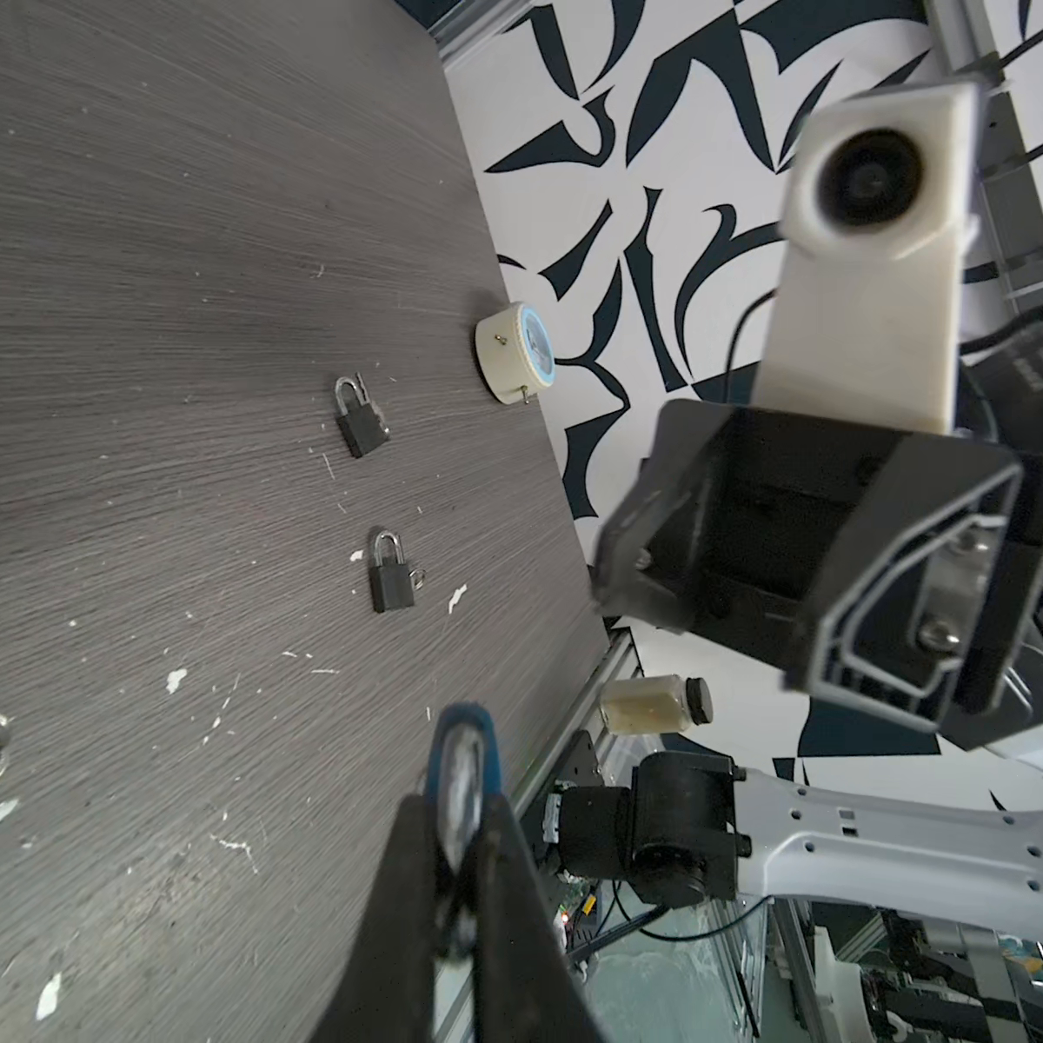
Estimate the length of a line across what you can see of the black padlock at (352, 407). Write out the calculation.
Actual size ~ 5.3 cm
Endpoints: (338, 380), (375, 450)
Apparent size = sqrt((375 - 338)**2 + (450 - 380)**2) = 79 px
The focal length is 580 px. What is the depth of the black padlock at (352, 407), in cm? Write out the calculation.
Distance from the camera = focal length * actual size / apparent size = 580 * 5.3 / 79 = 38.9 cm
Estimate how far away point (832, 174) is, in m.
0.139
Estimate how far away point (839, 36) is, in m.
0.555
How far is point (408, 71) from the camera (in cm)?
60.9
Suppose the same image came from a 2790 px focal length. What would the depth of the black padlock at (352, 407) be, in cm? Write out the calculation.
Distance from the camera = focal length * actual size / apparent size = 2790 * 5.3 / 79 = 187.2 cm
